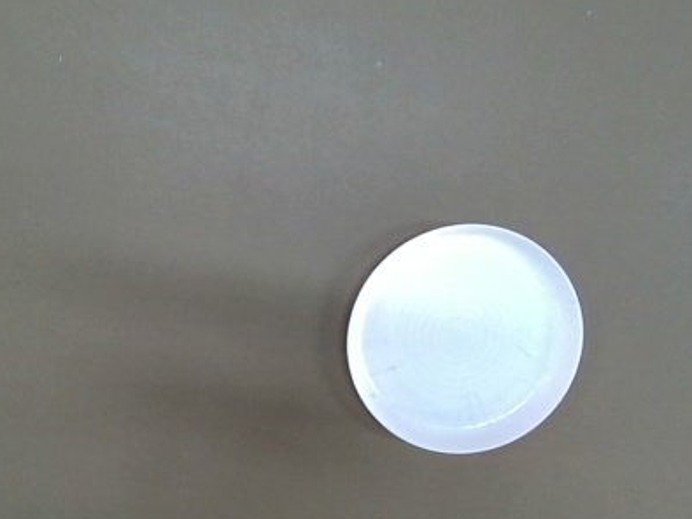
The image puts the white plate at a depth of 545 mm.
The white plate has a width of 187 mm.
